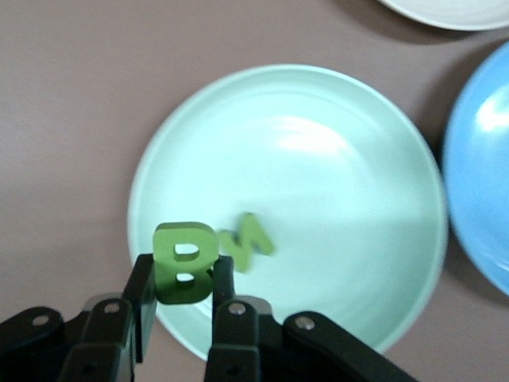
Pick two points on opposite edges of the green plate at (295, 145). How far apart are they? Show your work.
Real size ~ 19.6 cm
Edges: (158, 131), (444, 254)
Apparent size = sqrt((444 - 158)**2 + (254 - 131)**2) = 311 px
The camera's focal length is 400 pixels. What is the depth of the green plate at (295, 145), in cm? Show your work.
Depth = focal length * real size / apparent size = 400 * 19.6 / 311 = 25.2 cm
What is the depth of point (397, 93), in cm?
27.8
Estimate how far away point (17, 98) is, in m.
0.27
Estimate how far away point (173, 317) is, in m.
0.25
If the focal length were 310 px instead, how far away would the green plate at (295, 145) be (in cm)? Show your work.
Depth = focal length * real size / apparent size = 310 * 19.6 / 311 = 19.5 cm
